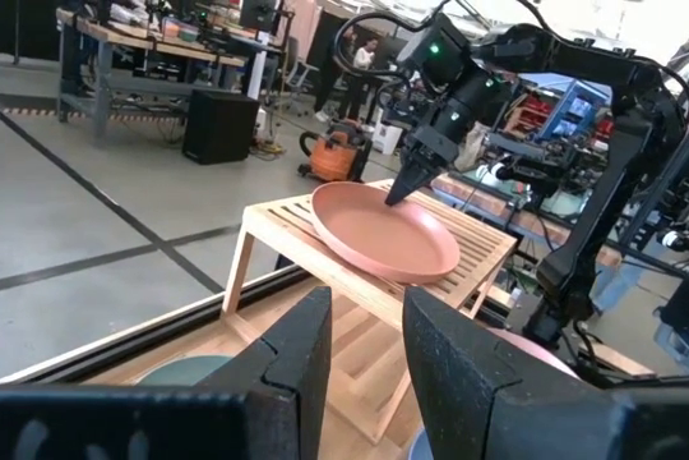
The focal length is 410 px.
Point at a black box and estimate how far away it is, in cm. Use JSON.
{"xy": [220, 128], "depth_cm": 342.8}
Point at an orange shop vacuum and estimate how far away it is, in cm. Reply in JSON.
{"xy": [334, 156], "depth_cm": 364.4}
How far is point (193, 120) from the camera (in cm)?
341.1
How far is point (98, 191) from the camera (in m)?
2.57
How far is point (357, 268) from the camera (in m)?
0.43
